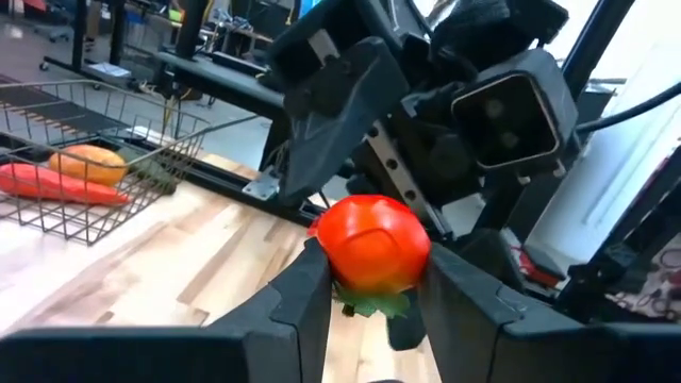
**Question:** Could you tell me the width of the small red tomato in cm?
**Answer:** Around 2.7 cm.

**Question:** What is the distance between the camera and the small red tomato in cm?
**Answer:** Around 9.0 cm.

